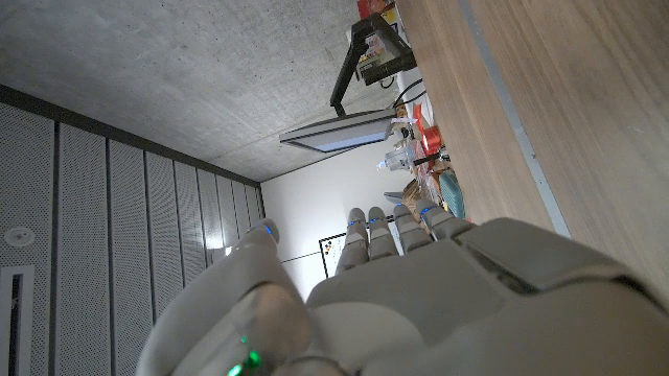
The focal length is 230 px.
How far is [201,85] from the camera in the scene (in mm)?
1262

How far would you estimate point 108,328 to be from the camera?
1.190 m

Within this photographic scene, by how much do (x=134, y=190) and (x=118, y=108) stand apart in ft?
1.466

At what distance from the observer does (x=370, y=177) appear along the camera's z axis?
237.2cm

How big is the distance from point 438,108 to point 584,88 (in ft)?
1.302

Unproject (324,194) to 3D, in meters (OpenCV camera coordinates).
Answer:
(-0.118, -0.048, 2.472)

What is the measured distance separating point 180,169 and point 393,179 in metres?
1.853

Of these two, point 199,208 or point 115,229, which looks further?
point 199,208

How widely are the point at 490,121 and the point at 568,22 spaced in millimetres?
158

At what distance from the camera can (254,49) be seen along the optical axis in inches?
44.03

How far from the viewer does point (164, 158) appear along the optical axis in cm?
167.2

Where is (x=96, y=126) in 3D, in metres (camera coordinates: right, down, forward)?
(-1.366, -0.383, 1.325)

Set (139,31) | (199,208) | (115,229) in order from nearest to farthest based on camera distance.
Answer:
(139,31)
(115,229)
(199,208)

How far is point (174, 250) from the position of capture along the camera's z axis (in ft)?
5.235

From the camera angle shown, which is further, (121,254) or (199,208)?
(199,208)

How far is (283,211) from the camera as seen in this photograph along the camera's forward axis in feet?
8.447

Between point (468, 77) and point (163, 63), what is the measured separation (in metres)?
1.335

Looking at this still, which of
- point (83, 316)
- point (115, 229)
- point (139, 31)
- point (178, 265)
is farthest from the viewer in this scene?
point (178, 265)

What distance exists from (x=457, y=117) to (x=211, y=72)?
1248 millimetres

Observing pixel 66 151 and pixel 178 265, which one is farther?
pixel 178 265

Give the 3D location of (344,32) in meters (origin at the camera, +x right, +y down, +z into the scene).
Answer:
(0.043, -0.756, 1.141)

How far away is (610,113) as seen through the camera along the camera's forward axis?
14.8 cm

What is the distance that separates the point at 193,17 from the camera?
0.934 metres
